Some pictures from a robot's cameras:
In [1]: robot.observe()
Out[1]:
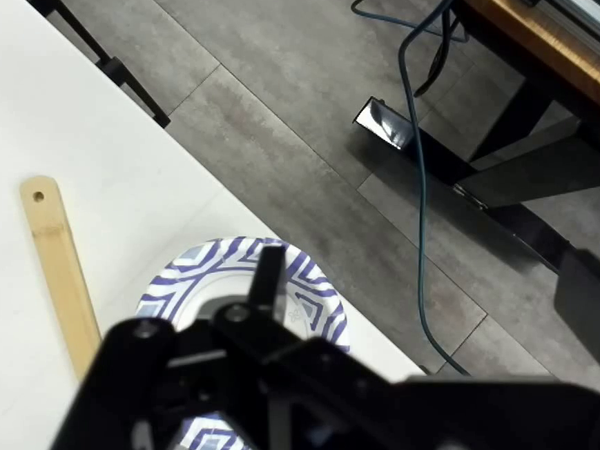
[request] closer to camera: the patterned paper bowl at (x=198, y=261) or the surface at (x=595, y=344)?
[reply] surface at (x=595, y=344)
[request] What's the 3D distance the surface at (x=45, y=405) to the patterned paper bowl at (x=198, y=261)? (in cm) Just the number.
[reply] 15.6
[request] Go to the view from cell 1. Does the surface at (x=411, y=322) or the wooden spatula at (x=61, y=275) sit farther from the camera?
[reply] surface at (x=411, y=322)
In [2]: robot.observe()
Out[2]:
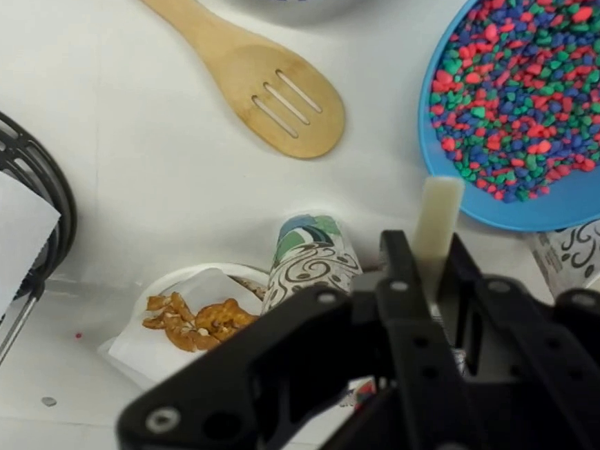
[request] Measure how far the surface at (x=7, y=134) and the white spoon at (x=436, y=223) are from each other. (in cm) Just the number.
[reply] 30.6
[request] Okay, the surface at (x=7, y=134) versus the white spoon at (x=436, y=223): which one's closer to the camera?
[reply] white spoon at (x=436, y=223)
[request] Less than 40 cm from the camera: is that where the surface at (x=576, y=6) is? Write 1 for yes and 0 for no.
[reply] 1
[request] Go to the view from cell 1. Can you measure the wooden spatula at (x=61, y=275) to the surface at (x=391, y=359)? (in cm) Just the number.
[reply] 25.3
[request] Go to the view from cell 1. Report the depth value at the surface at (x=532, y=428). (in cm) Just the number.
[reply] 8.3
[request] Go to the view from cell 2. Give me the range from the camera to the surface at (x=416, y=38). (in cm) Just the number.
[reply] 32.0
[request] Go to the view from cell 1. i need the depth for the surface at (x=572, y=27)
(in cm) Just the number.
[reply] 47.9
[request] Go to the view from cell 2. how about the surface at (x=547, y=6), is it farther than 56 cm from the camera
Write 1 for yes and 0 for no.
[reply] 0
